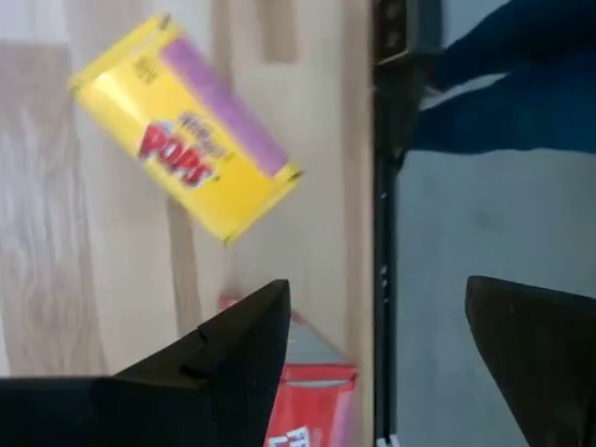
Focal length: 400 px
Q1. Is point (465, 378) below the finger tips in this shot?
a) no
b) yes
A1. b) yes

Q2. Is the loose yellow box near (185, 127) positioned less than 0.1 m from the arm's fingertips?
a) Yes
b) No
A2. a) Yes

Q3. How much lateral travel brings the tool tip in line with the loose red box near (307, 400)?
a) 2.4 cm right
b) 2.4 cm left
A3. b) 2.4 cm left

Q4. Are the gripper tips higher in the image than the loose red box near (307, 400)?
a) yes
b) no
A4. a) yes

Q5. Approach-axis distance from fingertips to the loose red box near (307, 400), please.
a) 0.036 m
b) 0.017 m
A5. a) 0.036 m

